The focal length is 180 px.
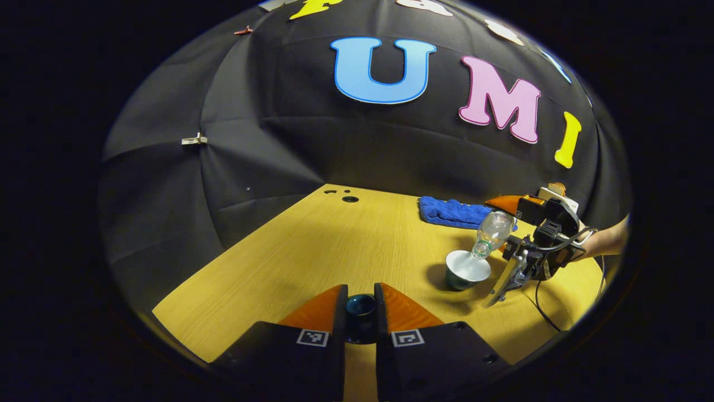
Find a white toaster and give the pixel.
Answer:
[549, 194]

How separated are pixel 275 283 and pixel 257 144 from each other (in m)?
0.557

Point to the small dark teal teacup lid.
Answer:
[360,306]

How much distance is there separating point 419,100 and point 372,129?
0.184 m

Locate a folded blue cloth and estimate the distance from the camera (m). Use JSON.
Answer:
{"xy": [452, 213], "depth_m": 0.463}

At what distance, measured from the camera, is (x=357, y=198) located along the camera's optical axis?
0.582m

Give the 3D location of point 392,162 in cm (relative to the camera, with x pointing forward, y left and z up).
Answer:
(56.8, -11.7, 16.6)

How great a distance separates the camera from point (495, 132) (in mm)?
408

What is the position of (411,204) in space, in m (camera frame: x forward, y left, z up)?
(0.568, -0.178, 0.006)

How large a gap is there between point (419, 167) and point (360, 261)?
1.373 ft

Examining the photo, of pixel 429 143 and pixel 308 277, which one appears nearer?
pixel 308 277

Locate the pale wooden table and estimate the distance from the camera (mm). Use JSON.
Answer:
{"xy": [313, 251], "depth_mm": 299}

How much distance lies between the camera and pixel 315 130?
1.779 ft

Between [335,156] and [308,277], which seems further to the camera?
[335,156]

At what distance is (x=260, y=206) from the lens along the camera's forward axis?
63.6 cm

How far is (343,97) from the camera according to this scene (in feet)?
1.509

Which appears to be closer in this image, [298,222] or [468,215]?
[298,222]

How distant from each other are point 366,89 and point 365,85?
0.045 feet

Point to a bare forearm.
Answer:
(605, 243)

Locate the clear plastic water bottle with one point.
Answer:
(491, 231)

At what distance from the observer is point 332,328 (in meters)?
0.067

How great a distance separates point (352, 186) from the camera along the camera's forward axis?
2.180ft

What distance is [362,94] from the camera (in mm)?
437
